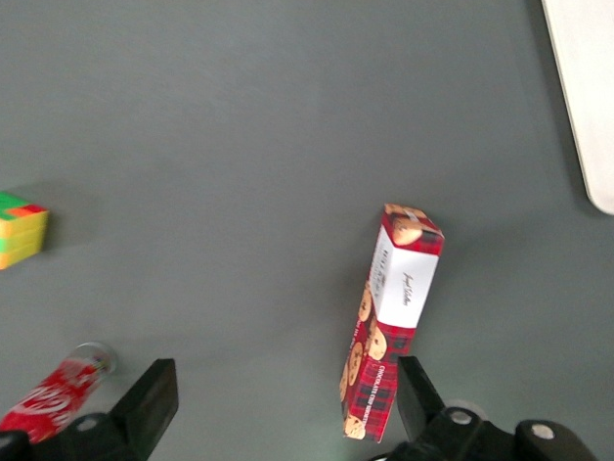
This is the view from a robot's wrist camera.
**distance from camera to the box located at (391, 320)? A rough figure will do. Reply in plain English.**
It's 35 centimeters away.

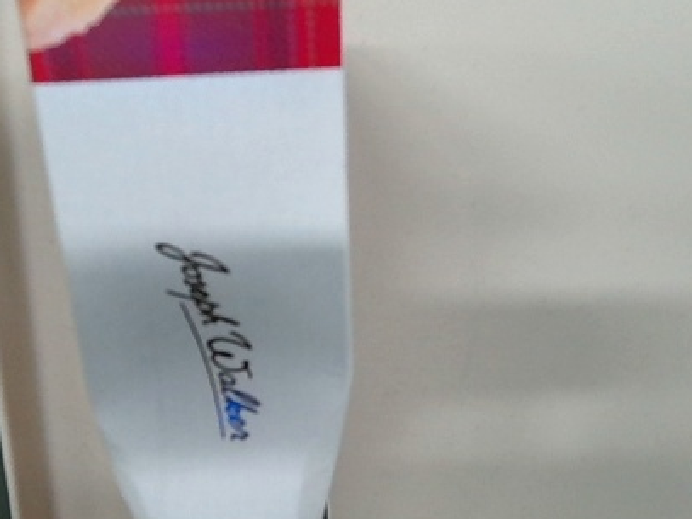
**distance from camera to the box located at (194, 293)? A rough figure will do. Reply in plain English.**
It's 9 centimeters away.

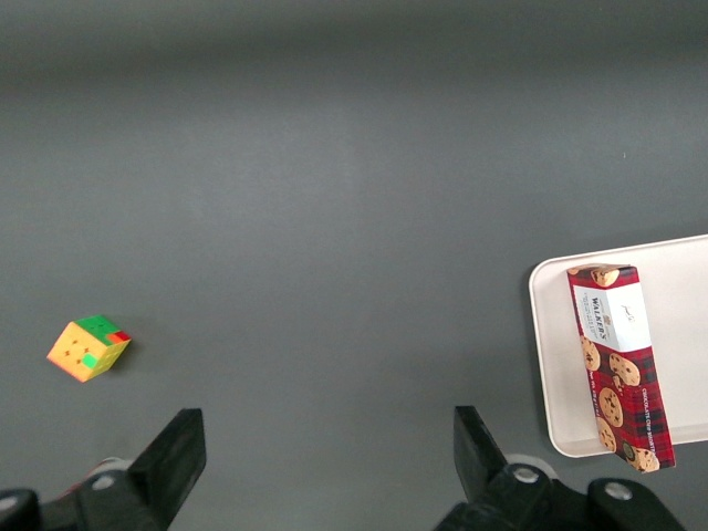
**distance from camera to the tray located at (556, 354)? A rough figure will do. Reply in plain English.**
It's 56 centimeters away.

